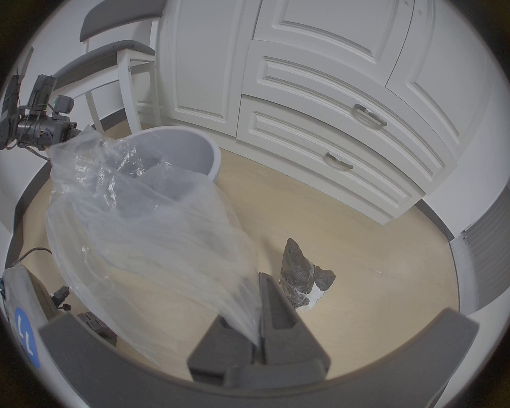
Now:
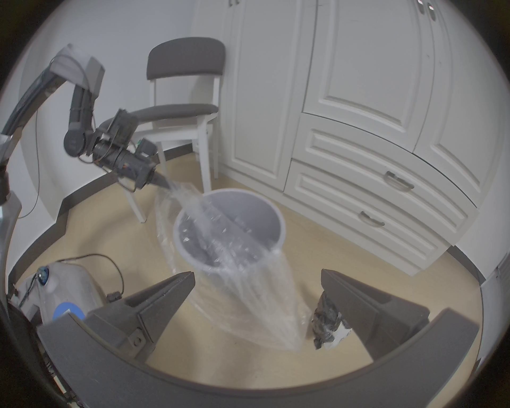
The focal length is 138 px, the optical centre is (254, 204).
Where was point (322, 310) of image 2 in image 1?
[289, 268]
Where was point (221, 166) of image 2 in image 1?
[165, 120]
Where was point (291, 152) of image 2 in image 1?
[241, 87]
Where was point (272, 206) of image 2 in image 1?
[206, 137]
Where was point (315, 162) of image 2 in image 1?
[269, 96]
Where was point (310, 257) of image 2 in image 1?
[271, 207]
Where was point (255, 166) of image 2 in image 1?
[201, 112]
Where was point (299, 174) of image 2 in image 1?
[252, 113]
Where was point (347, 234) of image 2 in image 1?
[311, 180]
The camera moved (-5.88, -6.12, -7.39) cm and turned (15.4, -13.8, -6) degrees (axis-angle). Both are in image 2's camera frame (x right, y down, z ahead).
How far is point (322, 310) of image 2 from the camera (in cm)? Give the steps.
In image 1: (289, 268)
Lens distortion: too large to triangulate
Depth: about 24.2 cm
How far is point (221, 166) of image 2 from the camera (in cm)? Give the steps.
In image 1: (165, 120)
Lens distortion: too large to triangulate
Depth: about 87.4 cm
